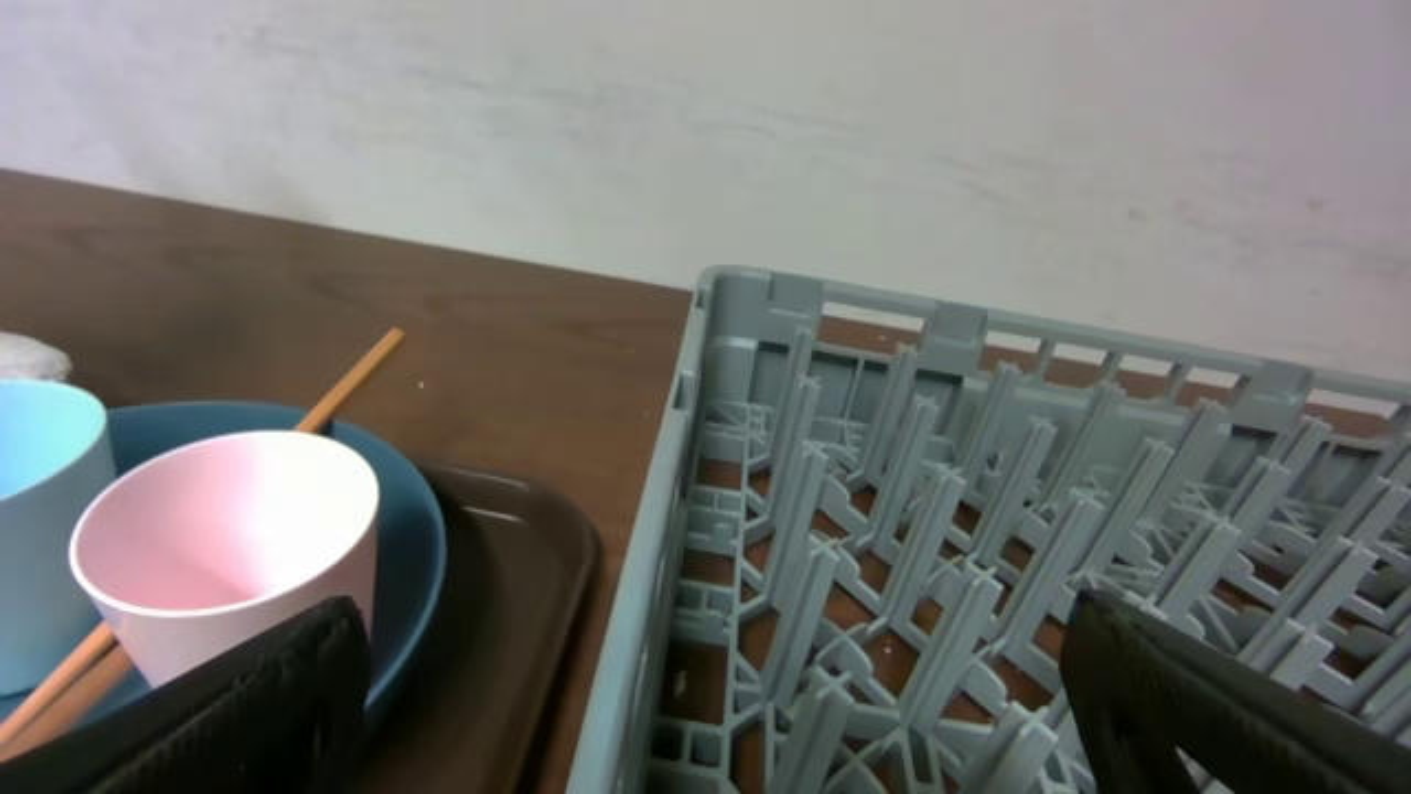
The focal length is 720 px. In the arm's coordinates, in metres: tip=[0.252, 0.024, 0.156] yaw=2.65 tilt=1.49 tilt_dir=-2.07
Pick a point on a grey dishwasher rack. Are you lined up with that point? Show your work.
Grey dishwasher rack: pixel (995, 508)
Going straight down, the gripper lands: below the picture
Offset right in the picture ≈ 0.154 m
Offset up in the picture ≈ 0.205 m
Picture right, in the arm's axes = (cos(yaw), sin(yaw)) = (cos(2.65), sin(2.65)) = (-0.882, 0.472)
Picture up, in the arm's axes = (-sin(yaw), cos(yaw)) = (-0.472, -0.882)
Move = offset right × picture right + offset up × picture up = 0.154 × (-0.882, 0.472) + 0.205 × (-0.472, -0.882) = (-0.233, -0.108) m
Target = tip + move = (0.252, 0.024) + (-0.233, -0.108) = (0.019, -0.084) m
Length of the move = √((-0.233)² + (-0.108)²) = 0.257 m
Lined up (within 0.02 m)? 0.257 ≥ 0.02, so no
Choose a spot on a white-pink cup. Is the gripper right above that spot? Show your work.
White-pink cup: pixel (221, 541)
Going straight down, the gripper lands: below the picture
Offset right in the picture ≈ -0.149 m
Offset up in the picture ≈ 0.114 m
Picture right, in the arm's axes = (cos(yaw), sin(yaw)) = (cos(2.65), sin(2.65)) = (-0.882, 0.472)
Picture up, in the arm's axes = (-sin(yaw), cos(yaw)) = (-0.472, -0.882)
Move = offset right × picture right + offset up × picture up = -0.149 × (-0.882, 0.472) + 0.114 × (-0.472, -0.882) = (0.078, -0.171) m
Target = tip + move = (0.252, 0.024) + (0.078, -0.171) = (0.330, -0.147) m
Length of the move = √(0.078² + (-0.171)²) = 0.188 m
Lined up (within 0.02 m)? 0.188 ≥ 0.02, so no
